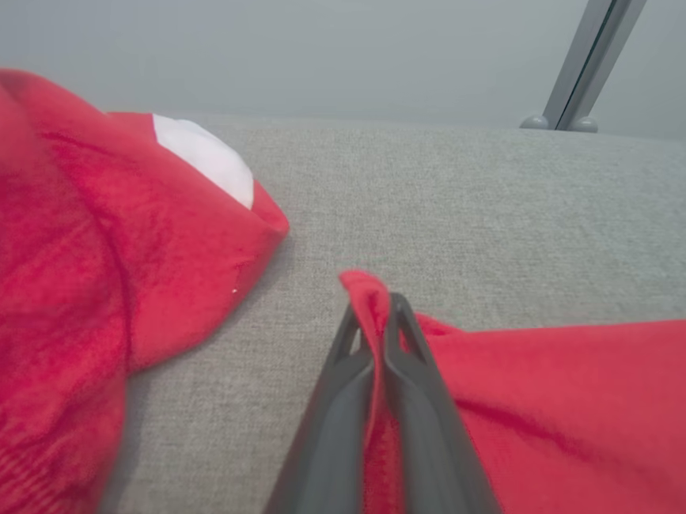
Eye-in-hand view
(1) Is the camera more than 40 centimeters away from point (387, 130)? Write 1 for yes and 0 for no.
Solution: 0
(2) how far away is point (176, 406) from the camera in this shot
Solution: 12.0 centimeters
(3) What is the true 3D distance from point (194, 269) to point (28, 412)?
Solution: 5.4 centimeters
(4) Compare point (446, 60) with point (28, 412): which one is closer to the camera?
Solution: Point (28, 412)
(5) Of the two, point (73, 142) and point (333, 13), which is closest to the camera?
Solution: Point (73, 142)
